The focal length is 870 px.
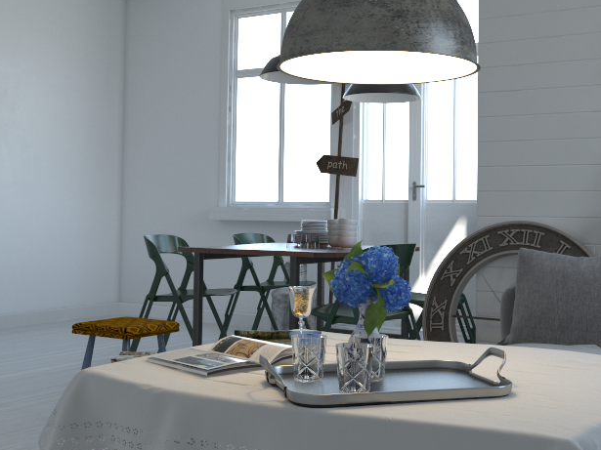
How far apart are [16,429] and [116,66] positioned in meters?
5.97

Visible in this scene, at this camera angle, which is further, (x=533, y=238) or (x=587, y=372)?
(x=533, y=238)

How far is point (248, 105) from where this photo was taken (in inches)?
357

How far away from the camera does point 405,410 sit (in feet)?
6.52

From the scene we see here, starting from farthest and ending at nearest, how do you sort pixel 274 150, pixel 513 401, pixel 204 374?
pixel 274 150, pixel 204 374, pixel 513 401

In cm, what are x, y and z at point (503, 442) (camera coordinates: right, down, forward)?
(42, 45, 180)

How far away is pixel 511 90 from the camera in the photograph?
502 cm

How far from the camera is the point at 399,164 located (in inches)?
319

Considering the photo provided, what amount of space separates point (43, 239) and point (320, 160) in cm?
305

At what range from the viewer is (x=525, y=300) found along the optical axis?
433cm

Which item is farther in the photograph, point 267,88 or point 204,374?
point 267,88

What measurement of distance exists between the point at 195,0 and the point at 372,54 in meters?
6.96

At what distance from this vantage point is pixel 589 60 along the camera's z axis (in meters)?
4.77

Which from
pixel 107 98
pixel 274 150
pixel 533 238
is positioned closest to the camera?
pixel 533 238

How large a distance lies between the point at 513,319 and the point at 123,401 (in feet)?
8.47

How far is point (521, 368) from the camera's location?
253 centimetres

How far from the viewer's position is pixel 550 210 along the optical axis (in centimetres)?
490

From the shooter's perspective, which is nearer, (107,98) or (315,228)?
(315,228)

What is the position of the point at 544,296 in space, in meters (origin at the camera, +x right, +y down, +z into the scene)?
(1.21, 0.35, 4.26)

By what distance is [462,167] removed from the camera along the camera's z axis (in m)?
7.76

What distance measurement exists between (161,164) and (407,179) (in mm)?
3005

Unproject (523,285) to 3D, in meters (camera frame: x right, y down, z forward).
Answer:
(1.13, 0.31, 4.38)

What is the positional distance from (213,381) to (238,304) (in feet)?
22.1
